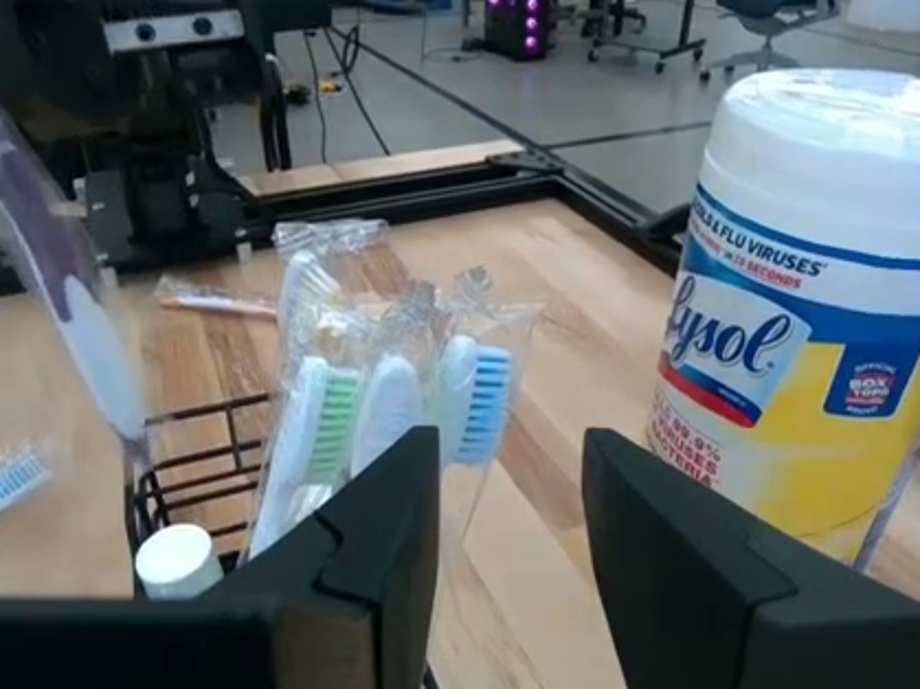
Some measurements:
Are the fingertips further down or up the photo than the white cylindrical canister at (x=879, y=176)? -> down
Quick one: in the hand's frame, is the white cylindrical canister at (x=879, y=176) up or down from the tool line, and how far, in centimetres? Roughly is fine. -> 3cm up
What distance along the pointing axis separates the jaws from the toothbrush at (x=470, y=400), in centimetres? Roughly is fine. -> 5cm
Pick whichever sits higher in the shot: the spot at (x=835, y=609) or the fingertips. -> the fingertips
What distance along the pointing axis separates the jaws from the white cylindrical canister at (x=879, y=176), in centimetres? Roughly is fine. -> 11cm
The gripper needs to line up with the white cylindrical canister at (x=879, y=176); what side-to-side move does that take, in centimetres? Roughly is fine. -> 12cm to the right
